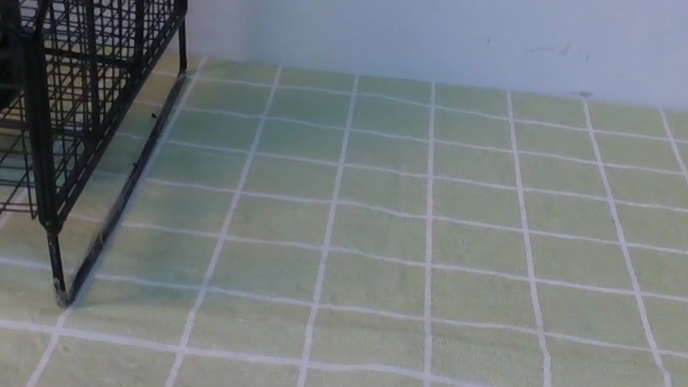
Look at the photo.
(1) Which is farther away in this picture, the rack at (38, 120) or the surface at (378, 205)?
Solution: The surface at (378, 205)
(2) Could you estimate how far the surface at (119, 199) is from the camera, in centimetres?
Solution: 43.9 centimetres
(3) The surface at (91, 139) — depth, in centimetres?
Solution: 39.9 centimetres
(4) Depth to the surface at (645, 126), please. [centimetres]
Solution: 55.8 centimetres
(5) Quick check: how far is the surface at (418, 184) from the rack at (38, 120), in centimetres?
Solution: 21.3 centimetres
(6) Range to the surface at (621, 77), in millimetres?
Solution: 575 millimetres
